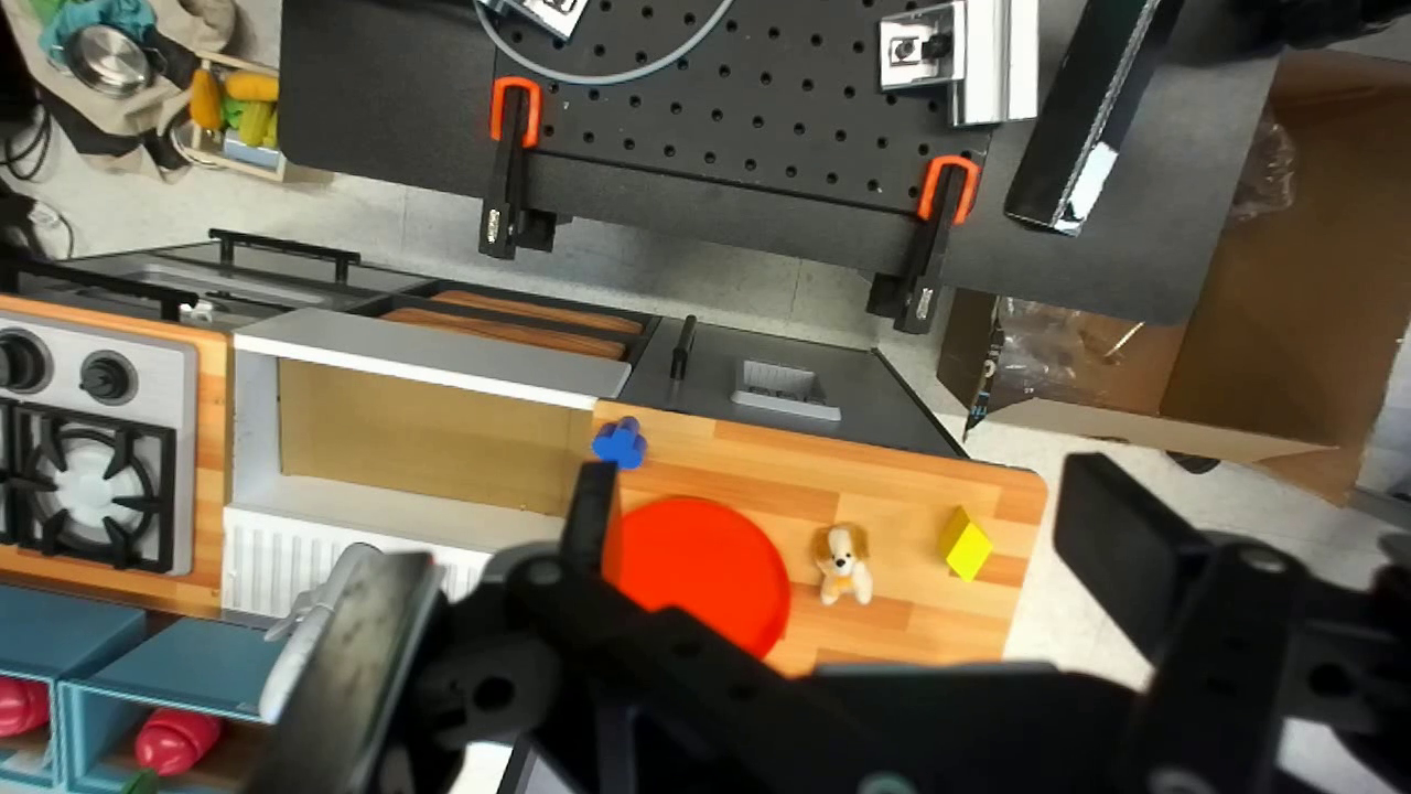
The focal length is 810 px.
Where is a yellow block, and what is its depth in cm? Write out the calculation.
Location: (967, 547)
Edge pixels: (945, 525), (981, 565)
Span in pixels = sqrt((981 - 945)^2 + (565 - 525)^2) = 54 px
Actual span ≈ 4.3 cm
Depth = focal length * actual span / span in pixels = 810 * 4.3 / 54 = 64.5 cm
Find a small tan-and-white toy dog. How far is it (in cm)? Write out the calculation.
Location: (840, 542)
Edge pixels: (837, 526), (846, 592)
Span in pixels = sqrt((846 - 837)^2 + (592 - 526)^2) = 67 px
Actual span ≈ 5.5 cm
Depth = focal length * actual span / span in pixels = 810 * 5.5 / 67 = 66.5 cm
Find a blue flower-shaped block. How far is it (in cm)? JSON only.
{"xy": [620, 444], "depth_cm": 66.9}
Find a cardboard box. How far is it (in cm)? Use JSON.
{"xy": [1251, 387], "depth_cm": 105.3}
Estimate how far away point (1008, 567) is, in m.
0.71
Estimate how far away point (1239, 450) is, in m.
0.96
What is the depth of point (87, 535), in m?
0.79
